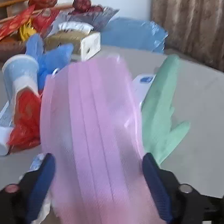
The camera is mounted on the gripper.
As seen in the photo, which lies farther from the camera: the surface at x=202, y=88 or the pink face mask seen at x=95, y=133? Answer: the surface at x=202, y=88
Please estimate how far the pink face mask seen at x=95, y=133 lies from the surface at x=90, y=199. Answer: 0.047 m
Give me the direct distance from the green glove seen at x=163, y=106 to the surface at x=205, y=148. Answer: 0.098 m
